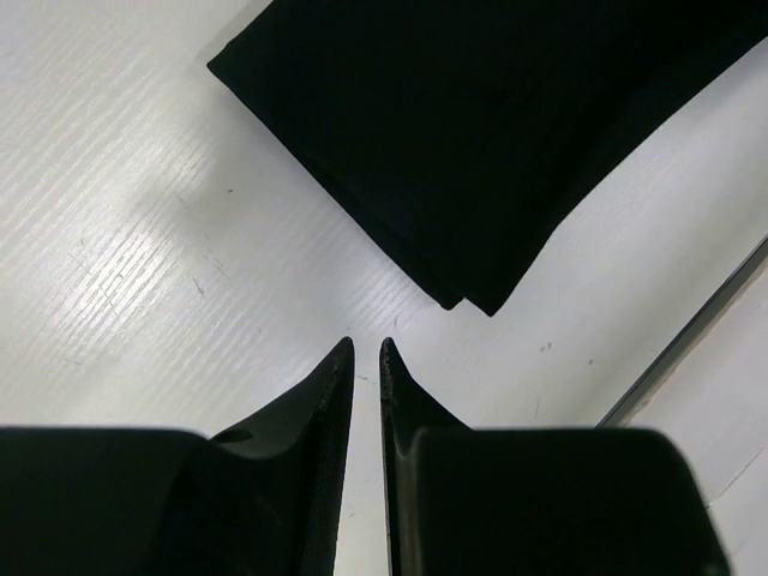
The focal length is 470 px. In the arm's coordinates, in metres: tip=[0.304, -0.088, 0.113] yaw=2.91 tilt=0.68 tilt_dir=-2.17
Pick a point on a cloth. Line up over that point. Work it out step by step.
Cloth: at (457, 123)
Spot straight below the gripper: (319, 275)
Offset right in the image ≈ 0.071 m
Offset up in the image ≈ 0.076 m
Image right, in the arm's axes = (cos(yaw), sin(yaw)) = (cos(2.91), sin(2.91)) = (-0.973, 0.230)
Image up, in the arm's axes = (-sin(yaw), cos(yaw)) = (-0.230, -0.973)
Move = offset right * image right + offset up * image up = 0.071 * (-0.973, 0.230) + 0.076 * (-0.230, -0.973) = (-0.087, -0.058) m
New position = tip + move = (0.304, -0.088) + (-0.087, -0.058) = (0.217, -0.146) m
Length of the move = sqrt((-0.087)^2 + (-0.058)^2) = 0.105 m
Already lined up (within 0.02 m)? 0.105 >= 0.02, so no
